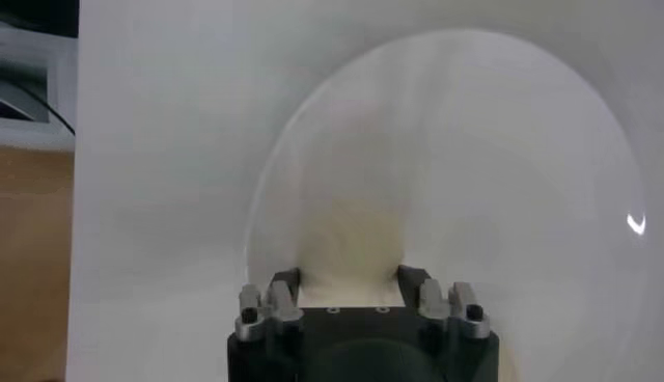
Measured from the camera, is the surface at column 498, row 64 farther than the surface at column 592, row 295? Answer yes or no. no
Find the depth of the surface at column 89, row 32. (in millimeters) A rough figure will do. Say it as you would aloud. two hundred fourteen millimetres
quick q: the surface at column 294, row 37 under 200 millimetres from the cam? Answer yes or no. no
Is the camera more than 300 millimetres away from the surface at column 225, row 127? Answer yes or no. no
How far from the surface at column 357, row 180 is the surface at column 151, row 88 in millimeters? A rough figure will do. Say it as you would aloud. one hundred forty-nine millimetres
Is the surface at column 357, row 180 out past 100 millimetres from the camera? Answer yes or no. yes
